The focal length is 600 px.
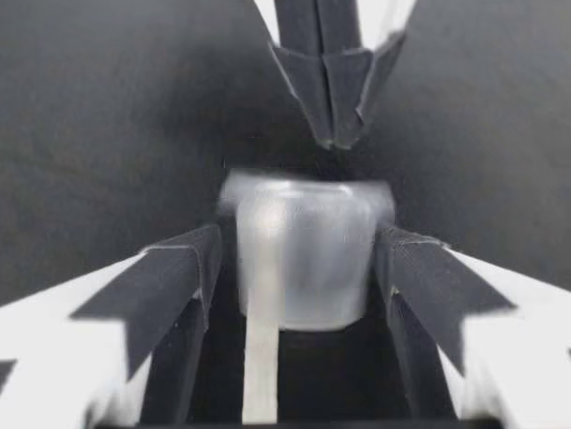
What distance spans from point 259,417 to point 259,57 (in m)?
0.108

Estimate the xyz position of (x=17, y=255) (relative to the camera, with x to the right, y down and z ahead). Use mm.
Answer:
(-75, 12, 170)

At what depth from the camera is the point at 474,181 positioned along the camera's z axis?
17.7 centimetres

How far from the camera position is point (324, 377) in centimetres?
15.9

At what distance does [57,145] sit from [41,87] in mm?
21

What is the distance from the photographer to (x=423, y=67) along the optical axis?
190 millimetres

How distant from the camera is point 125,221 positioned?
0.173 m

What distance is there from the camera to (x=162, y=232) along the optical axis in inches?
6.76

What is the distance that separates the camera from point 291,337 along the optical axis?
162 mm

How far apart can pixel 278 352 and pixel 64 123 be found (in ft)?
0.310

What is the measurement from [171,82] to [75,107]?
3.0cm

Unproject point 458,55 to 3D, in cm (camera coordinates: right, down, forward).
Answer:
(5.6, -5.1, 19.1)

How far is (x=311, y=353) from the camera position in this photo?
161mm

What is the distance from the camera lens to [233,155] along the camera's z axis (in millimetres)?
180

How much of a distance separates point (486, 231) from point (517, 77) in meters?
0.054

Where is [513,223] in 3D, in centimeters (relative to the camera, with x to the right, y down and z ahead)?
(6.7, 0.3, 17.3)

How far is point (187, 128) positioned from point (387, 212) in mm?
65

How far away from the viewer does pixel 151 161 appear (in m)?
0.179
